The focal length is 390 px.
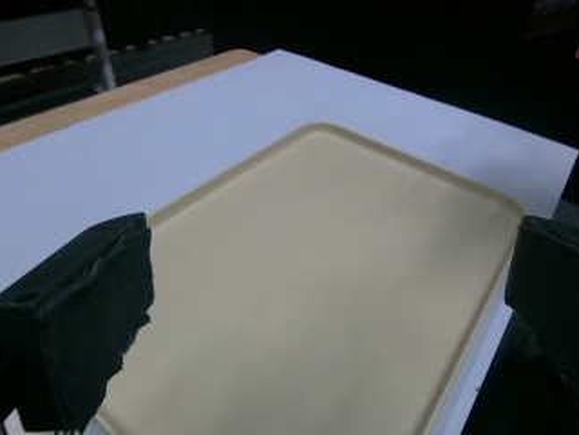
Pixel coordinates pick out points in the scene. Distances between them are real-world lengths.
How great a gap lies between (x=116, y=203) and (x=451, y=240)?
12.38 inches

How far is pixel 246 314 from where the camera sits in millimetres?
286

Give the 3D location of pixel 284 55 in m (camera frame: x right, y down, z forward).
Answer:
(-0.008, -0.292, 0.707)

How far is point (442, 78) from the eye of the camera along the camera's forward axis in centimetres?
104.2

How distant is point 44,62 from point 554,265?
2.552 meters

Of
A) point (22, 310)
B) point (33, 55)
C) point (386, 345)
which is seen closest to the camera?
point (22, 310)

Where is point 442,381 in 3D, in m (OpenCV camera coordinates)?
(0.099, 0.106, 0.253)

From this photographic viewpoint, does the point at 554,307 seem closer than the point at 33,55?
Yes

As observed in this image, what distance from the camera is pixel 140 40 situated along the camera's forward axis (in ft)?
7.973

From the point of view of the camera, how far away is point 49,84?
2.020 metres

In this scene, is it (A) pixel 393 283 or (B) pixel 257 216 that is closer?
(A) pixel 393 283

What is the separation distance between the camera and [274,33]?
1354 mm

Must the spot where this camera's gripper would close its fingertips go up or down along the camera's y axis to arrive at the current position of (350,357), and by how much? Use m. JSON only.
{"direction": "down", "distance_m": 0.087}

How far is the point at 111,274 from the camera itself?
7.5 cm

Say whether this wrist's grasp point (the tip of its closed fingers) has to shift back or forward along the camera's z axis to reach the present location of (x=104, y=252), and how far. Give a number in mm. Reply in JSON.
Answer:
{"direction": "back", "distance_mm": 38}

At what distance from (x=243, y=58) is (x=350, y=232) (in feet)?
1.624

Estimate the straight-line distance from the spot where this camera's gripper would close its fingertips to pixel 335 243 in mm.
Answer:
236

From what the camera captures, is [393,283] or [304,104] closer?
[393,283]

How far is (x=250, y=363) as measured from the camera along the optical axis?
257mm

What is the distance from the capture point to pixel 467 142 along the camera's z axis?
502 millimetres

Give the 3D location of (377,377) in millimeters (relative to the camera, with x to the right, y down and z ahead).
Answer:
(57, 104, 254)

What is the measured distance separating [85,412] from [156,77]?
0.656m

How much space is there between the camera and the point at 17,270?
1.002ft

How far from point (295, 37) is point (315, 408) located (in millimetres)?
1281

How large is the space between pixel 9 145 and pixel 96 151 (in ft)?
0.395

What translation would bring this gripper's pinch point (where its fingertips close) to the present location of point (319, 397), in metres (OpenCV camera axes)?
(0.008, 0.104, 0.129)

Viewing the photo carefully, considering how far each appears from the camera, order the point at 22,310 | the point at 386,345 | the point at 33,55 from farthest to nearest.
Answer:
1. the point at 33,55
2. the point at 386,345
3. the point at 22,310
